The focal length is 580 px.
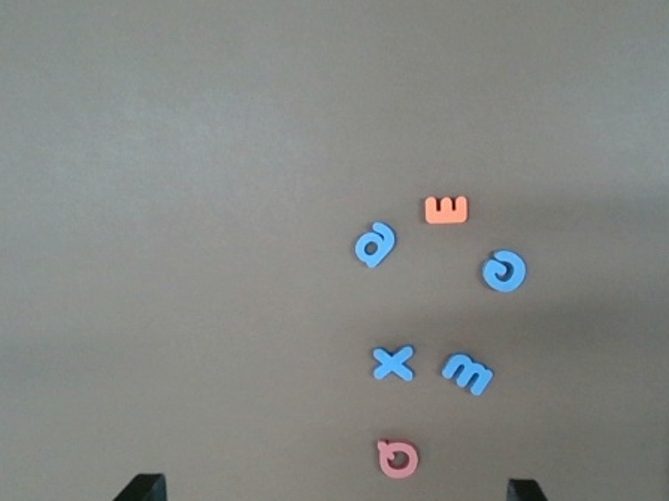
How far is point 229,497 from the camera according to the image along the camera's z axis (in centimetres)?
49.8

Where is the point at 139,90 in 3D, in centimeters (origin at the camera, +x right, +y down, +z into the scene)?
(-14.9, -12.2, 46.1)

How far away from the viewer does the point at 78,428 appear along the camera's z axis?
49.9cm

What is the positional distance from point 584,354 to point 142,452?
0.38 meters

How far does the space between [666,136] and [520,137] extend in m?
0.11

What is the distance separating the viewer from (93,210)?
0.47 meters

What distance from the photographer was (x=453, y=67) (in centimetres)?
44.2

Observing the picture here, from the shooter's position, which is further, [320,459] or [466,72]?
[320,459]

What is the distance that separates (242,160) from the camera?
462 mm

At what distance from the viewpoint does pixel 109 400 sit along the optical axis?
0.49 m

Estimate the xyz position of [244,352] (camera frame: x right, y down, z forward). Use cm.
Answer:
(-7.4, 8.5, 48.1)

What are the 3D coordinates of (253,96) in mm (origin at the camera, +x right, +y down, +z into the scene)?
(-62, -118, 456)

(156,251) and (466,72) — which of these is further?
(156,251)

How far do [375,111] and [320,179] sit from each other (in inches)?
2.66

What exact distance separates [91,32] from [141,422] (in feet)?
1.03

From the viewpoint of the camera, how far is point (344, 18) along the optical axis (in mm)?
444

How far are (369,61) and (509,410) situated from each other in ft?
1.00

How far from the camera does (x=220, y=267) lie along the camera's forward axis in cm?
47.4

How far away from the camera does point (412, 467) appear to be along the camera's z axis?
475mm

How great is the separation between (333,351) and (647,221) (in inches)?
10.72

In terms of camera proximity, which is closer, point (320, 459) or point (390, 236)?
point (390, 236)
